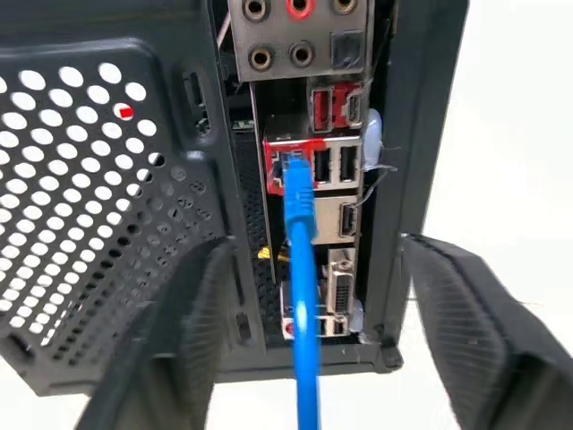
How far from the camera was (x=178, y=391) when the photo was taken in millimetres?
64

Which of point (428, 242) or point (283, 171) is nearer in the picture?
point (428, 242)

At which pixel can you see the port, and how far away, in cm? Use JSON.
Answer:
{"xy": [286, 161], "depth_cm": 11.8}

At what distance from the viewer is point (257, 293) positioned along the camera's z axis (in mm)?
154

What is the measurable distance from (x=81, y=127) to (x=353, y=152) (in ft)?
0.284

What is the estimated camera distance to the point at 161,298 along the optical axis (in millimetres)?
72

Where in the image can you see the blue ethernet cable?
(294, 184)

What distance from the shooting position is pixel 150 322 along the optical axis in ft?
0.217

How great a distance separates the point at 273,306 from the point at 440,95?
10.9 centimetres

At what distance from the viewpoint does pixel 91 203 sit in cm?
12.2

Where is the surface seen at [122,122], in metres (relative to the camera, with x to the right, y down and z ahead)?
(-0.049, -0.028, 0.106)

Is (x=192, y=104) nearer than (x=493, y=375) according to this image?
No

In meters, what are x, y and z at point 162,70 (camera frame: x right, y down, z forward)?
(-0.034, -0.041, 0.099)

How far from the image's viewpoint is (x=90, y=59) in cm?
9.6

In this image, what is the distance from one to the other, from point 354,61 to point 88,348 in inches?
6.51

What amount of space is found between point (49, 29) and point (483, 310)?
4.79 inches

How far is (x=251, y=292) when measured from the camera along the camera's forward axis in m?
0.152

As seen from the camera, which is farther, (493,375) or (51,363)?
(51,363)

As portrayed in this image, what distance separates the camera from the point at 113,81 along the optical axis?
10.0 centimetres
